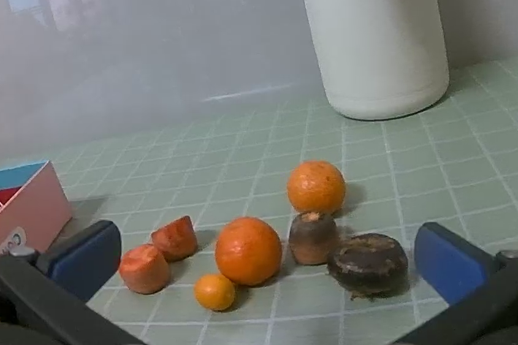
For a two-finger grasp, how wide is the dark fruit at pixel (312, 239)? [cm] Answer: 2.8 cm or so.
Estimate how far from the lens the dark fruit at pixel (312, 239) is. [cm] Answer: That's 24.4 cm.
